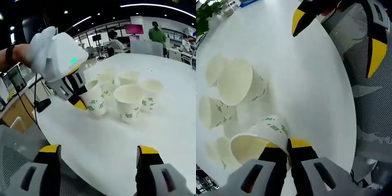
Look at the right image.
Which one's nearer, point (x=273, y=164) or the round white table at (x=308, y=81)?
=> Point (x=273, y=164) is closer.
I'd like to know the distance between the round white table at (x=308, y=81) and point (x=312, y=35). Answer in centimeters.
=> Somewhere around 13.8 centimeters.
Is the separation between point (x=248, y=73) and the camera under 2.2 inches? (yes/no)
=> no
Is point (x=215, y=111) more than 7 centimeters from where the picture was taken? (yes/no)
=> yes
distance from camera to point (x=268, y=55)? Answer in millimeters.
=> Roughly 188 millimeters.
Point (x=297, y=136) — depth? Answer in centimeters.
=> Point (x=297, y=136) sits about 16.7 centimeters away.
